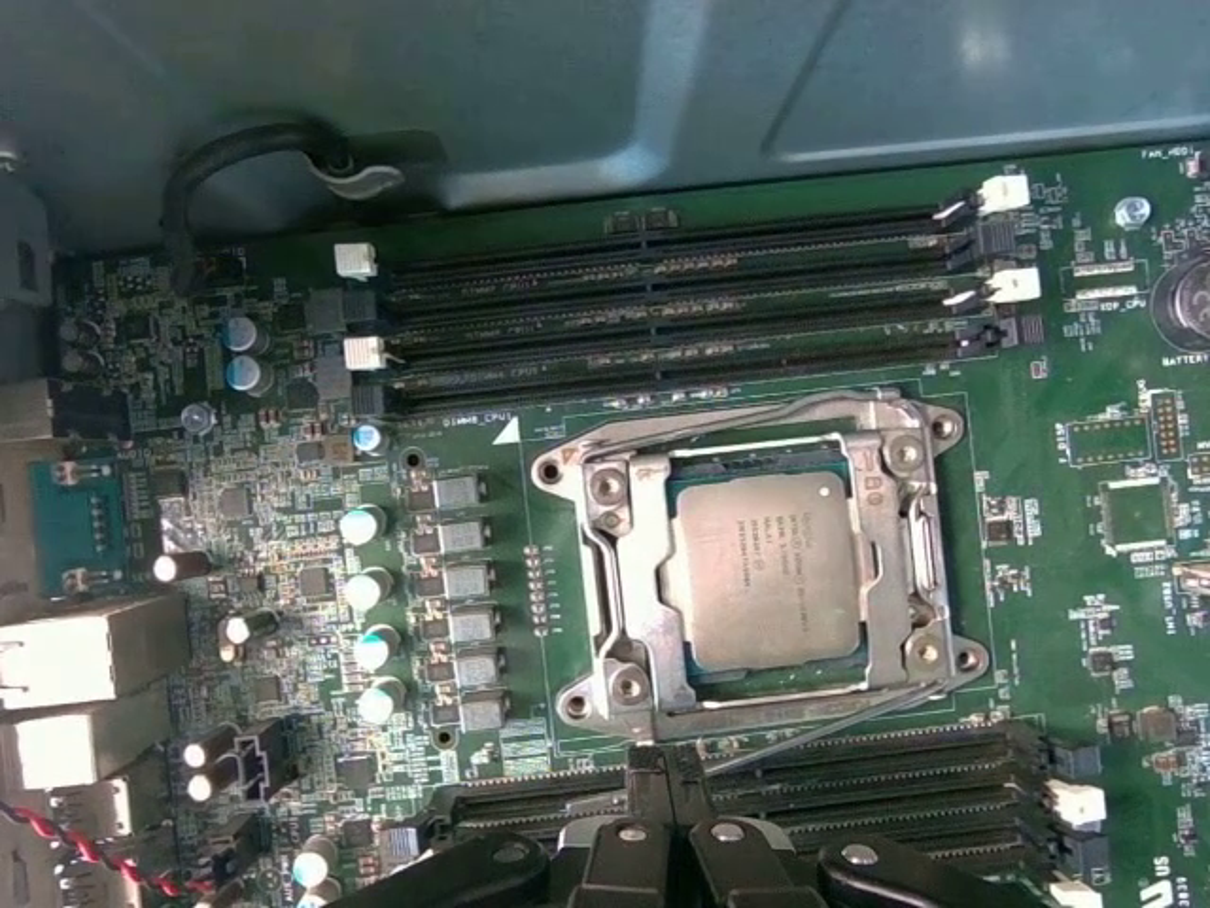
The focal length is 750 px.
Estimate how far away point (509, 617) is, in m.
0.177
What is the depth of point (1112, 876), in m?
0.179
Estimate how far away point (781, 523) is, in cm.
17.0
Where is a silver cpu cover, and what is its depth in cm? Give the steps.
Location: (800, 558)
Edge pixels: (585, 583), (940, 545)
Size in pixels = √((940 − 585)² + (583 − 545)²) = 357 px
Physical size ≈ 8.3 cm
Depth = focal length × physical size ÷ size in pixels = 750 × 8.3 ÷ 357 = 17.4 cm
